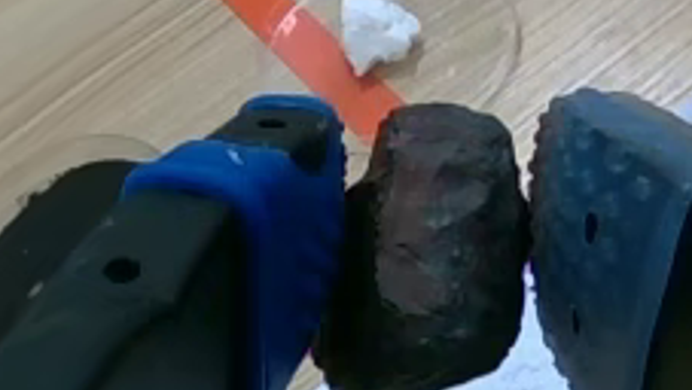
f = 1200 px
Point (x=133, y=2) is 0.0 inches above the table.
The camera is 11.9 inches above the table.
